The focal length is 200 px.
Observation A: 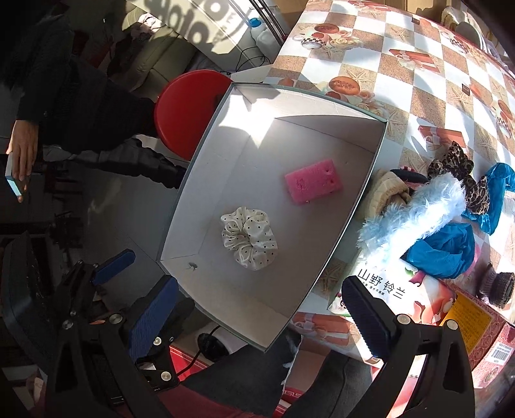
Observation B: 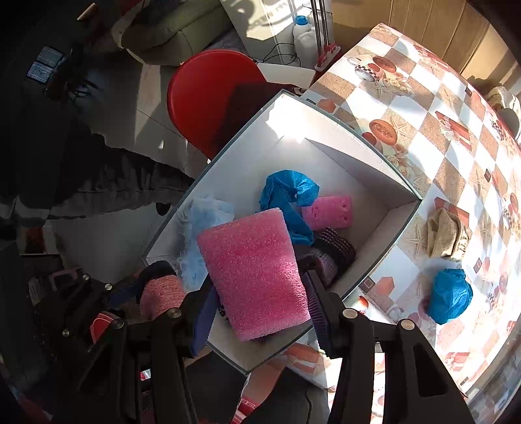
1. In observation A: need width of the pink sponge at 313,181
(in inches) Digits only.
1.8
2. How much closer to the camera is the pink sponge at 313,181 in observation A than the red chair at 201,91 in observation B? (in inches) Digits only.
8.0
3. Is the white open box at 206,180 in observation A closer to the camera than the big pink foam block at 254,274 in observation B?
no
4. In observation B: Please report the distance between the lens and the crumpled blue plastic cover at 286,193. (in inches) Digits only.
10.3
